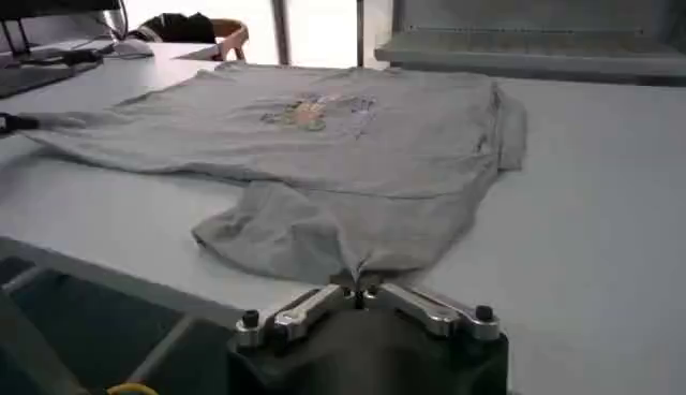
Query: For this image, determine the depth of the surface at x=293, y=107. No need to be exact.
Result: 0.52 metres.
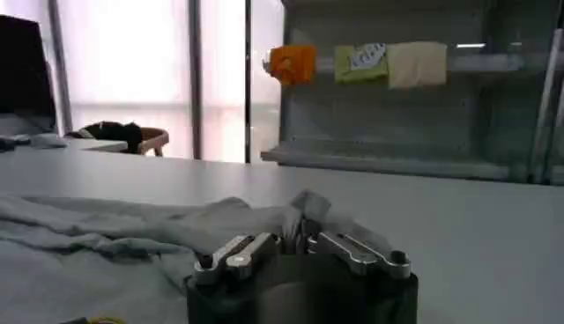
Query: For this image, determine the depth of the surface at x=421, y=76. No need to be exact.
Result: 1.01 metres.
